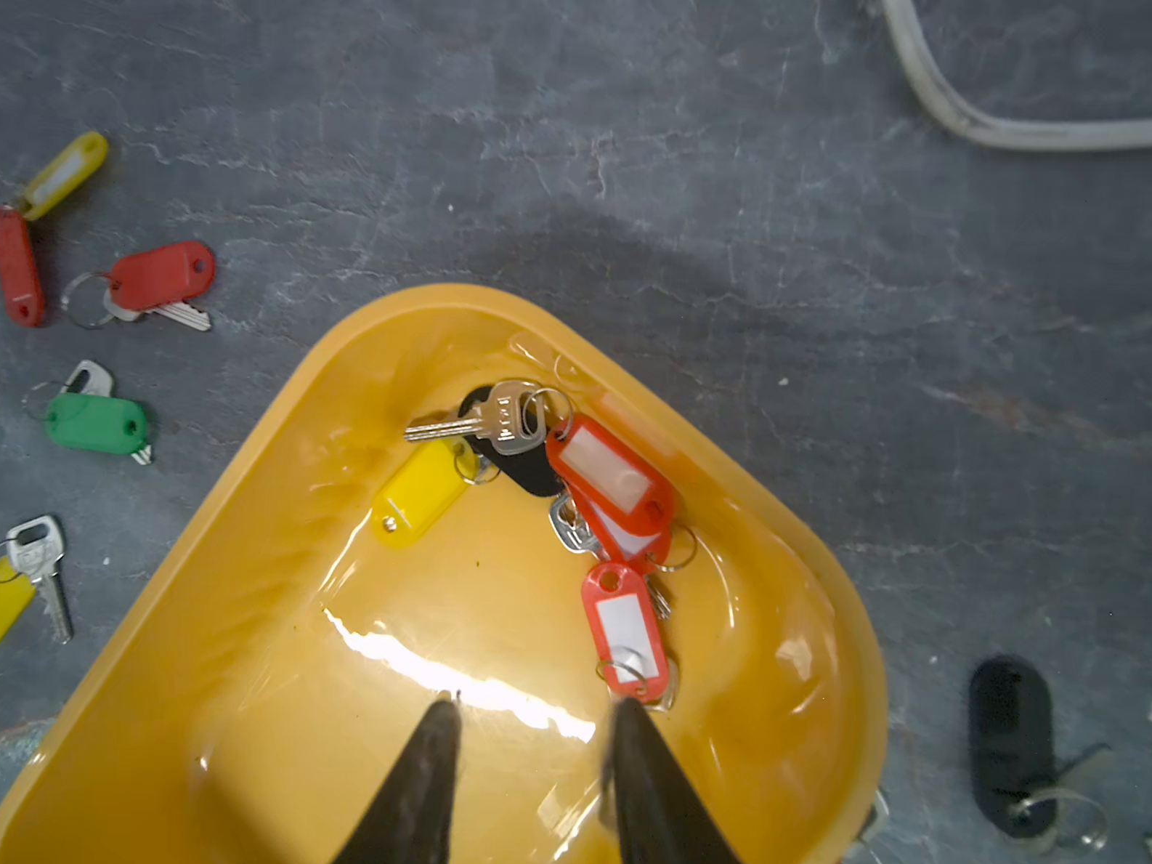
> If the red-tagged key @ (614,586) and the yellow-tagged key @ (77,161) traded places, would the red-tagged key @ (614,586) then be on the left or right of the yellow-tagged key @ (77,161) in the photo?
left
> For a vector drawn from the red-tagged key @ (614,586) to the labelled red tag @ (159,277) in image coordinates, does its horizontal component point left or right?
left
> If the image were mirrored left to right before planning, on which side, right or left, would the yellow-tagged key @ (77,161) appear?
right
